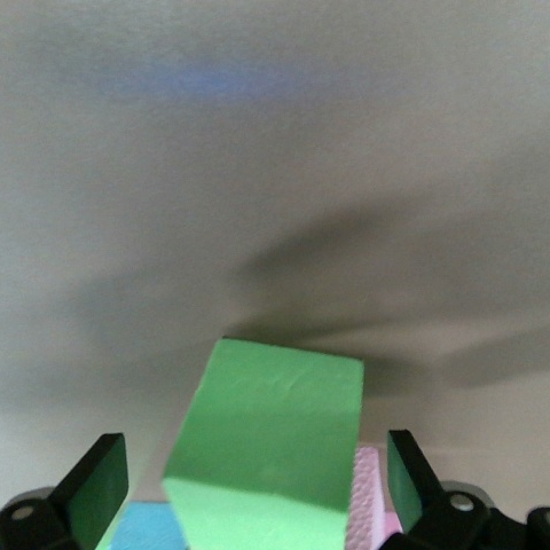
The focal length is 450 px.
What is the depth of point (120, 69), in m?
0.120
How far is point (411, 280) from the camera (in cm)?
14.6
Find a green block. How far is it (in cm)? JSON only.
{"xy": [258, 476], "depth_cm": 13.2}
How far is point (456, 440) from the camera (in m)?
0.195
